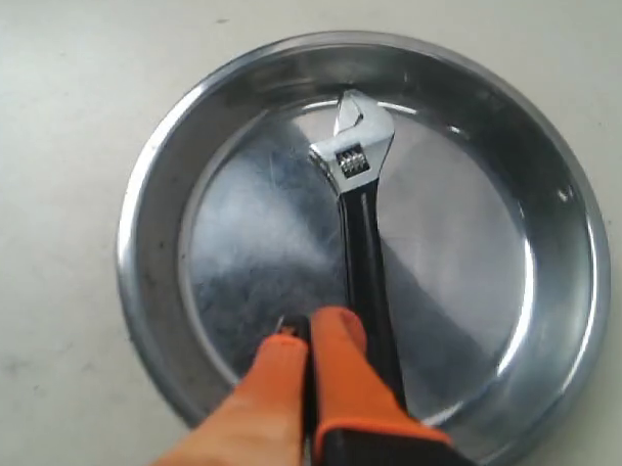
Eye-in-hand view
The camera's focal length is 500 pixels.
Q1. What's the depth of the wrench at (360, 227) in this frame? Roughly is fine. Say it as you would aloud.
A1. two hundred forty millimetres

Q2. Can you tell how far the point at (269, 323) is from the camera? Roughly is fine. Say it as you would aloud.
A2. two hundred forty-three millimetres

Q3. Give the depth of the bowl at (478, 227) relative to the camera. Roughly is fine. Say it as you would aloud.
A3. two hundred fifty-nine millimetres

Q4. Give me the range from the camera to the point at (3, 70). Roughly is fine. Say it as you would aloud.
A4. two hundred sixty-six millimetres

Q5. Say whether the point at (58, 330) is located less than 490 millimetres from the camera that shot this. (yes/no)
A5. yes

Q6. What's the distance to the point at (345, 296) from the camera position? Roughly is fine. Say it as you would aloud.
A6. two hundred forty-seven millimetres

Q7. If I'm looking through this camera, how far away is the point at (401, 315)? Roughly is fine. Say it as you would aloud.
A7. two hundred forty-six millimetres

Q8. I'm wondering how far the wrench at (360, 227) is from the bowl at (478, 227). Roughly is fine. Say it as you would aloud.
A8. sixty-five millimetres

